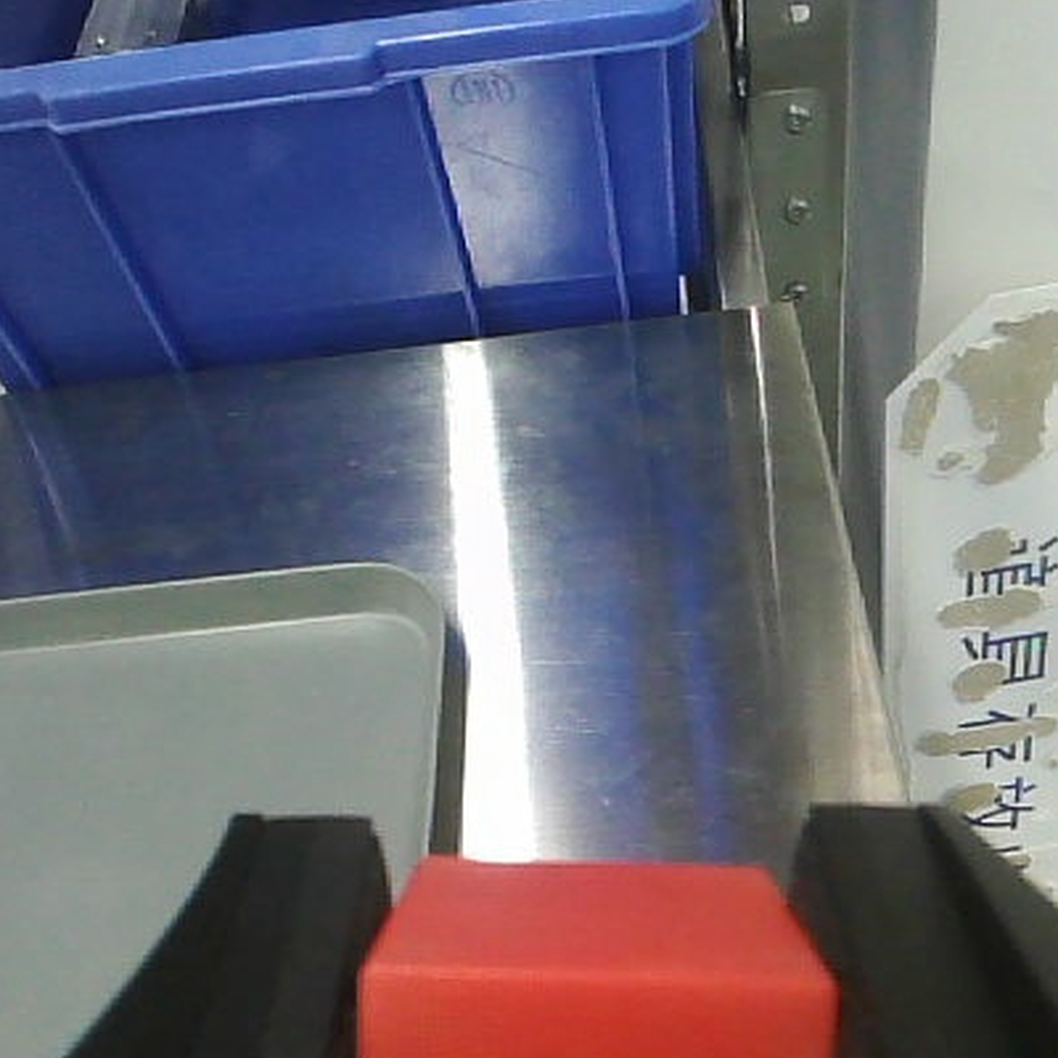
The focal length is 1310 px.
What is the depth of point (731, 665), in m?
0.415
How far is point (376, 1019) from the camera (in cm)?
8.9
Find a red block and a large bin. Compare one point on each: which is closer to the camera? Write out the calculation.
Red block: pixel (596, 1040), depth ~ 8.9 cm
Large bin: pixel (408, 146), depth ~ 50.1 cm
Comparison: 8.9 < 50.1
Closer to the camera: red block
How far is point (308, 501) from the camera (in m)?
0.499
